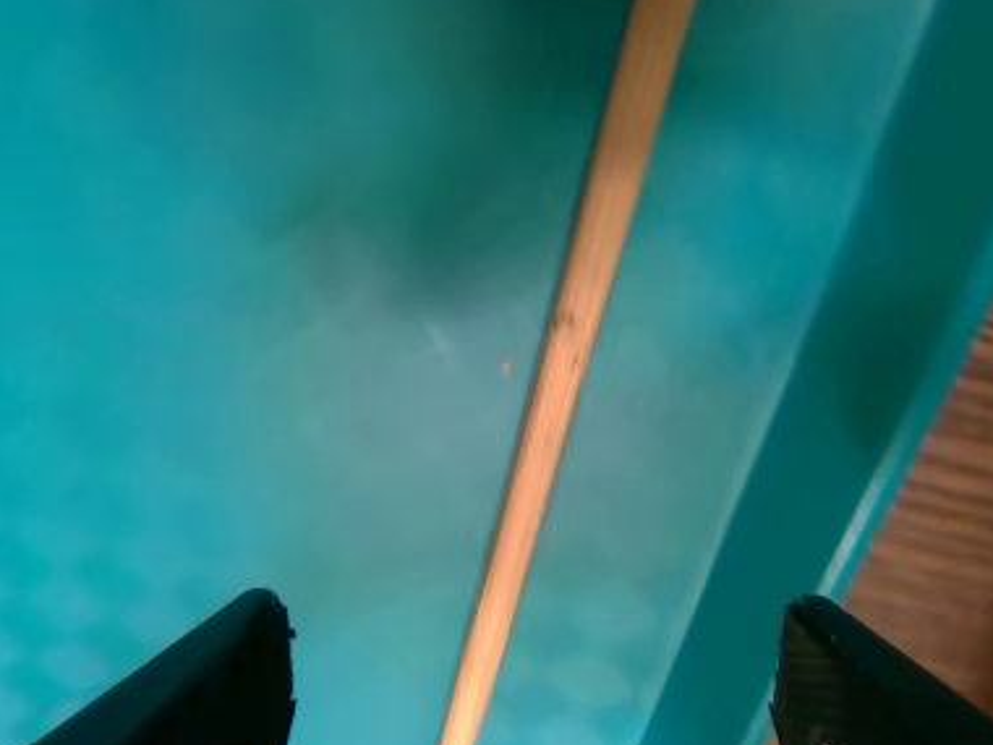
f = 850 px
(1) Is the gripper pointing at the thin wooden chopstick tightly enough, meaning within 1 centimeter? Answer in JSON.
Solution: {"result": false}
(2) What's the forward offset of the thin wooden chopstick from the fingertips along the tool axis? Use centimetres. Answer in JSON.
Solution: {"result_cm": 4.2}
